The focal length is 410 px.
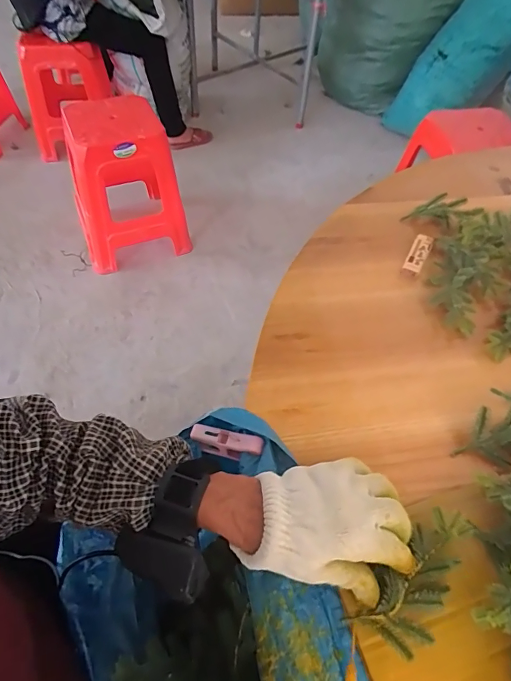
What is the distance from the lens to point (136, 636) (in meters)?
0.43

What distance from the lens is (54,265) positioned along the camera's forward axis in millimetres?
1482

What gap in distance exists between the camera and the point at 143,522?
315 millimetres

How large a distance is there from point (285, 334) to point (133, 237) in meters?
1.11

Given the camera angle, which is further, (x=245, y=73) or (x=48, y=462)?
(x=245, y=73)

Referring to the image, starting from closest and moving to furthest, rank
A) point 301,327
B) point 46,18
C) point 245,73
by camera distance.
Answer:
point 301,327, point 46,18, point 245,73

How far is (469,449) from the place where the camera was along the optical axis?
39.8 cm

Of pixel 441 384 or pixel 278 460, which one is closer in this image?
pixel 278 460

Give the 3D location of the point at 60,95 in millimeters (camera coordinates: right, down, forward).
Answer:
(-927, -1168, 1931)

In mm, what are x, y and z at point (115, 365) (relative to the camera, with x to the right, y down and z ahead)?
(-435, 79, 1274)

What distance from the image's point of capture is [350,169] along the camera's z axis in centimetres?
190.0

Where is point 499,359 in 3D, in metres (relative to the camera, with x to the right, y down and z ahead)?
(0.265, 0.020, 0.460)

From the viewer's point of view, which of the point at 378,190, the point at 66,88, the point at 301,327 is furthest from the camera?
the point at 66,88

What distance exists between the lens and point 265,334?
0.47 meters

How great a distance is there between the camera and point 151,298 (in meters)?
1.46

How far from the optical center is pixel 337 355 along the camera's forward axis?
45.9cm

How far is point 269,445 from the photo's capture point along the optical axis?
0.38 metres

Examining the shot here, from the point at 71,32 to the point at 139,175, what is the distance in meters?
0.53

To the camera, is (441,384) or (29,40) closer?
(441,384)

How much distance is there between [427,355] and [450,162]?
418mm

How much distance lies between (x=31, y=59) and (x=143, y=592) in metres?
1.79

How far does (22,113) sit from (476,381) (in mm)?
2048

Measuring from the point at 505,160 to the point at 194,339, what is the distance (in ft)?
3.24
